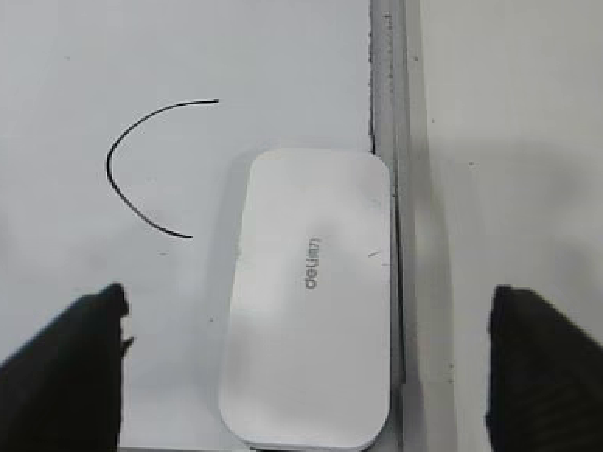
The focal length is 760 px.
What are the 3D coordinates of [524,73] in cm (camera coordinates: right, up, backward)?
(11.9, 8.2, -40.4)

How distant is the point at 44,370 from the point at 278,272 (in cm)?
20.4

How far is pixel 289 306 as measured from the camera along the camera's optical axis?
288 mm

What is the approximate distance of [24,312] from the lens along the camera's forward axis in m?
0.322

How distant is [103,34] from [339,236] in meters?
0.194

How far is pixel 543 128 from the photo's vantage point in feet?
1.259

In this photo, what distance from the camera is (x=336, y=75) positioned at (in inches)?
15.55

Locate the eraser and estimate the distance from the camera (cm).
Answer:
[306,297], 29.0 cm

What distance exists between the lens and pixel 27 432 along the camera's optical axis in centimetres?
8.3

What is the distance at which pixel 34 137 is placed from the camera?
37.1 cm

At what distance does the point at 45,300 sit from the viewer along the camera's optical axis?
32.5 cm

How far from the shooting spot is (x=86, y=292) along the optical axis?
328mm

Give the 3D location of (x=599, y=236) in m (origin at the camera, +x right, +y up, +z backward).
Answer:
(0.136, -0.005, -0.351)

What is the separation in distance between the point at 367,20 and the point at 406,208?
0.122m

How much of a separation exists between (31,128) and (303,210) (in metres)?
0.153

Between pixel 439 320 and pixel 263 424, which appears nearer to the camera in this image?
pixel 263 424

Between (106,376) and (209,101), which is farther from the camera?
(209,101)

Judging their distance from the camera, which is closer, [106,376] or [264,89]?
[106,376]
